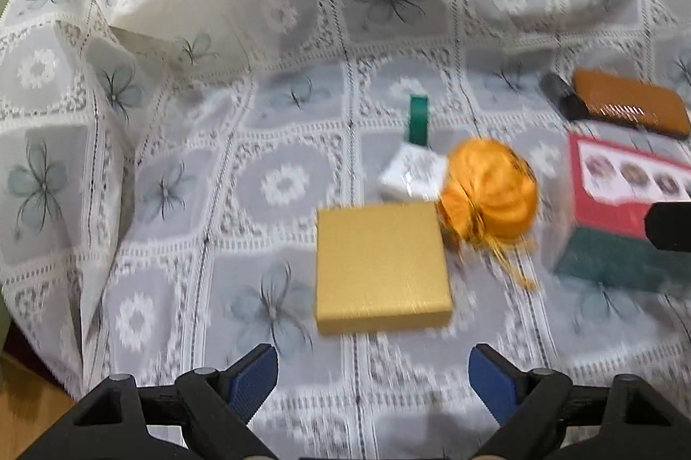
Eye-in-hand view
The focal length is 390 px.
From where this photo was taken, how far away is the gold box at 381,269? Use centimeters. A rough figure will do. 25 cm
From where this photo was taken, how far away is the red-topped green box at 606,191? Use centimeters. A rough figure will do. 23 cm
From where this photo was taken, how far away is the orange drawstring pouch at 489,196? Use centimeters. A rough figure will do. 26 cm
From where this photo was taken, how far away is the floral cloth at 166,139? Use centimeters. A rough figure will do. 40 cm
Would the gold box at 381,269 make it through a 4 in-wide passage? Yes
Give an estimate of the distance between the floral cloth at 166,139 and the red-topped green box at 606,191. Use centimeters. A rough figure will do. 44 cm
